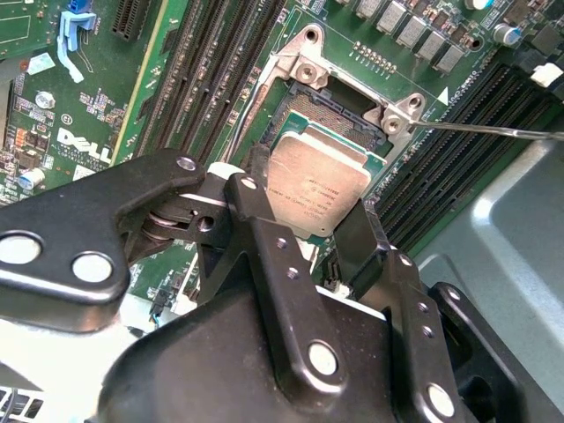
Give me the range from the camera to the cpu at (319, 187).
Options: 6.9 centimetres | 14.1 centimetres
14.1 centimetres
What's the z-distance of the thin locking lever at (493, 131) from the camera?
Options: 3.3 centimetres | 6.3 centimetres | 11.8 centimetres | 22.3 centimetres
11.8 centimetres
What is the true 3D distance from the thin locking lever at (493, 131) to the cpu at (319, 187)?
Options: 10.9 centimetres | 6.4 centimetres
6.4 centimetres
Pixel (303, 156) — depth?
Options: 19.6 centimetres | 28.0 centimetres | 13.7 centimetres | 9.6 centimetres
13.7 centimetres
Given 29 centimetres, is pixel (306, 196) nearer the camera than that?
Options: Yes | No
Yes
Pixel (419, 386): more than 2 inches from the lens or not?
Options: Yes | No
Yes
